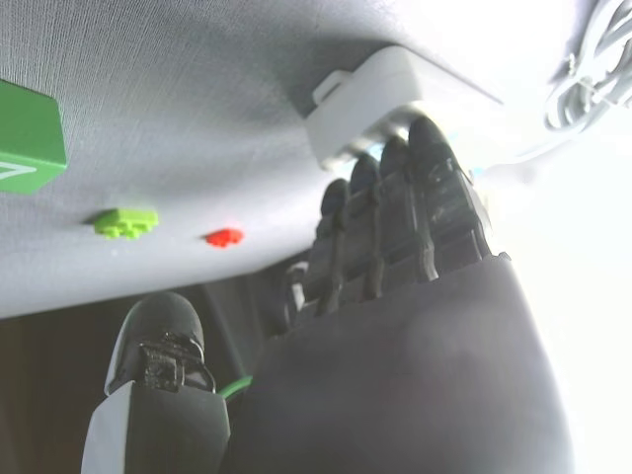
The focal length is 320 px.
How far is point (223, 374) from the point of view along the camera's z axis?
646mm

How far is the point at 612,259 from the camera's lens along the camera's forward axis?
1.586 feet

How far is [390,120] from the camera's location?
0.14 meters

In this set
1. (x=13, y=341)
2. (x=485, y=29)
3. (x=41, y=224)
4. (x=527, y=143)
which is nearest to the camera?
(x=485, y=29)

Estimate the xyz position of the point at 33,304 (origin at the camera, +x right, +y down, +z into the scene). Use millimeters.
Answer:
(-384, 75, 399)

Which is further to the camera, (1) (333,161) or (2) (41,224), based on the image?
(2) (41,224)

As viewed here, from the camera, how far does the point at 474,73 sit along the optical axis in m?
0.18

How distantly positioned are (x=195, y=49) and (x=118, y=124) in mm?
53

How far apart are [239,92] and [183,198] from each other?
0.12 m

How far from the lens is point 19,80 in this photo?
9.9 cm

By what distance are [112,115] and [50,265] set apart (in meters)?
0.23

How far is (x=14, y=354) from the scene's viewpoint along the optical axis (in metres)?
0.43

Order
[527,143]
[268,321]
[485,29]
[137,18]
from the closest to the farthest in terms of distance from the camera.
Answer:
[137,18]
[485,29]
[527,143]
[268,321]

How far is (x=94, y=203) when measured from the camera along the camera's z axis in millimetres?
198

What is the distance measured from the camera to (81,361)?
1.606 feet

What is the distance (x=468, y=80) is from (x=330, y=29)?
10.8 cm

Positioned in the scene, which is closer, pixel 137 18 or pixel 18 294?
pixel 137 18

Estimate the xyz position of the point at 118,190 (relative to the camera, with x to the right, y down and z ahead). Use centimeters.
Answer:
(-13.0, -3.4, 19.1)

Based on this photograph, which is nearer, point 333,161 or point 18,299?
point 333,161

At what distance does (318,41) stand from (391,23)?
31 millimetres

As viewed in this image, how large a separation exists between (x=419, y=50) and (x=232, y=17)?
0.290ft

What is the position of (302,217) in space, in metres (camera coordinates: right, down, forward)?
(-0.039, -0.035, 0.397)

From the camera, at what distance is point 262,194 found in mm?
272
